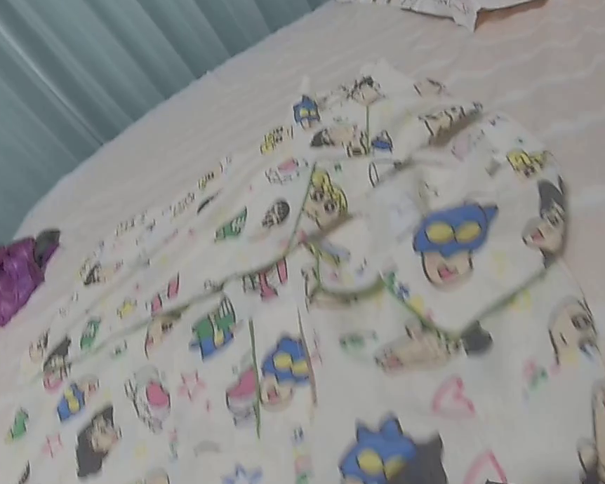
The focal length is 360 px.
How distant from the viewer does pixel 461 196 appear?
9.91 inches

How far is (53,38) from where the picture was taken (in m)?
1.318

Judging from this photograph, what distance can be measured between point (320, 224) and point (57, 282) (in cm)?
53.8

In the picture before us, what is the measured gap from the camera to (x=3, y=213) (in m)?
1.700

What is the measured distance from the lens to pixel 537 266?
0.178m

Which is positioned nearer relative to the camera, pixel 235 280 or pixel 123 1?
pixel 235 280

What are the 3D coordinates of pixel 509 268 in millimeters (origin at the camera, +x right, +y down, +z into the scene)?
(112, 11, 181)

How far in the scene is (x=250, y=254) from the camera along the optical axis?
316 mm

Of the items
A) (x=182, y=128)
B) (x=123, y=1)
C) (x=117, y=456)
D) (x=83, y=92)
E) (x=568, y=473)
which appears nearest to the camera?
(x=568, y=473)

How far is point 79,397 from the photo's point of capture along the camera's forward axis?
288mm

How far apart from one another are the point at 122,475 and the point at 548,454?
0.272m

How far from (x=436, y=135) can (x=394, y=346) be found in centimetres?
19.6

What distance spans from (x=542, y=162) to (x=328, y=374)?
20.7 centimetres

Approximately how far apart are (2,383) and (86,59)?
1482 mm

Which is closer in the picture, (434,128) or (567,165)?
(567,165)

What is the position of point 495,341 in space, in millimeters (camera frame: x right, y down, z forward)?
(95, 46, 159)

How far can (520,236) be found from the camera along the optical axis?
7.42 inches

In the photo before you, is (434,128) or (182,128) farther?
(182,128)

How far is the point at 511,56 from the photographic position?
14.84 inches

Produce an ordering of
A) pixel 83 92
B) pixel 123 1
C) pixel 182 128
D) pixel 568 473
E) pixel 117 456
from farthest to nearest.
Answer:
pixel 83 92
pixel 123 1
pixel 182 128
pixel 117 456
pixel 568 473

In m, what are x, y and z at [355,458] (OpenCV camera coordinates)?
(0.026, 0.104, 0.154)

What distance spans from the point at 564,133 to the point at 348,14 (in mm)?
799

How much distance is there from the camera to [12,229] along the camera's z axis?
1.764 meters
